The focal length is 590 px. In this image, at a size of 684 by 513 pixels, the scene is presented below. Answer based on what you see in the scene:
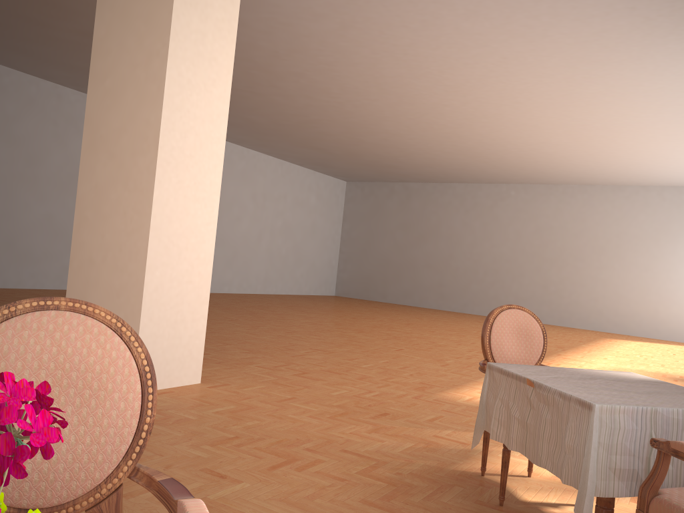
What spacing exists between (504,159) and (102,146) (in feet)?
37.6

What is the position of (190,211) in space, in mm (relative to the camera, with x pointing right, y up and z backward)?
(-1152, 396, -4490)

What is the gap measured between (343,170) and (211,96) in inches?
548

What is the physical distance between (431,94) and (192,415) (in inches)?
292

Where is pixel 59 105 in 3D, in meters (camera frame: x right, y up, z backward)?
(-5.53, 3.08, -11.57)

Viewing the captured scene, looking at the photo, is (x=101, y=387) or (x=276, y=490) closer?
(x=101, y=387)

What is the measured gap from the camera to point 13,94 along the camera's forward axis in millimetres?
10819

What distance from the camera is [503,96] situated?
9.43m

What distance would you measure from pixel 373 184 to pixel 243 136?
254 inches

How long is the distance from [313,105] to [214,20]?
22.0 feet

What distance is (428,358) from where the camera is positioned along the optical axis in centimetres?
749

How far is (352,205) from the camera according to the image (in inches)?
807

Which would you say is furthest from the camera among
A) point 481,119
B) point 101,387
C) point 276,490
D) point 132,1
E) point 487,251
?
point 487,251

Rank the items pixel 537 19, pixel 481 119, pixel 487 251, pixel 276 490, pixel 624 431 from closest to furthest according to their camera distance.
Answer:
pixel 624 431 → pixel 276 490 → pixel 537 19 → pixel 481 119 → pixel 487 251

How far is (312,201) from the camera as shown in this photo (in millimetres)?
19043

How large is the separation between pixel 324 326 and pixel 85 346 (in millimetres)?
9019

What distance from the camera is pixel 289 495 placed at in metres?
2.65

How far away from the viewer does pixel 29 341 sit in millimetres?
1078

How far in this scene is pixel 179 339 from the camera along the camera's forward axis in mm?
4509

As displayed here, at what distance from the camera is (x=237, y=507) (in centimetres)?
247

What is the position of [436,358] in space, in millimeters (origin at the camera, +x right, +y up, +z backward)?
(1208, -1209, -7567)

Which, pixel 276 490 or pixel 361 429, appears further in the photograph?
pixel 361 429

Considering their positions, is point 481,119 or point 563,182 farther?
point 563,182
